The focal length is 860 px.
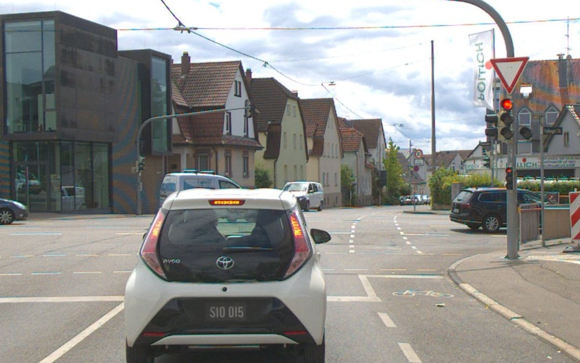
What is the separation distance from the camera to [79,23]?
45.7 meters

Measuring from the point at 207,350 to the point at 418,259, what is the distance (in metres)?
12.1

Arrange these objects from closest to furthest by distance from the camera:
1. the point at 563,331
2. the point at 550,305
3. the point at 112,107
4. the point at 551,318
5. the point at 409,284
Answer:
the point at 563,331, the point at 551,318, the point at 550,305, the point at 409,284, the point at 112,107

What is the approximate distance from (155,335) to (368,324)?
338 cm

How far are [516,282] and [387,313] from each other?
3509 mm

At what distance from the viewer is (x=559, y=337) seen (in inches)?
350

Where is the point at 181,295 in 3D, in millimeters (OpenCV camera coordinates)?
(-827, 832, 6641)

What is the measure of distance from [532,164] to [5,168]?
105ft

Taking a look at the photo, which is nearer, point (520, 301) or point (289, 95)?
point (520, 301)

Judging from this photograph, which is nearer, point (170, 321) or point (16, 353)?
point (170, 321)

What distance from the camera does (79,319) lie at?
10.2 meters

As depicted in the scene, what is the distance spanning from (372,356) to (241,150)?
200 feet

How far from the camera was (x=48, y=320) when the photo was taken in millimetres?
10261

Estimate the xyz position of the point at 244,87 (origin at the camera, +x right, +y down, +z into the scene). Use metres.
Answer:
(-3.66, -7.13, 68.96)

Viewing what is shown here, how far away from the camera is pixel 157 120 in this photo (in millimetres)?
49435

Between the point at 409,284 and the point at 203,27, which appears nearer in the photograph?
the point at 409,284

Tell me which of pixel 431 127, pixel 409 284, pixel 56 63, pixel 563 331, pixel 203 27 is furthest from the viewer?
pixel 431 127

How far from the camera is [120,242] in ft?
78.3

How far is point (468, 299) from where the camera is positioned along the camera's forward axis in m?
12.1

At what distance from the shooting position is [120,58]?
51.2 metres

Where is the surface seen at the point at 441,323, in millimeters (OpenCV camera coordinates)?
(1743, 1555, 9839)

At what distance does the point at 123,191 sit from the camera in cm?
5118

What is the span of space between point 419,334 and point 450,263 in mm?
8996
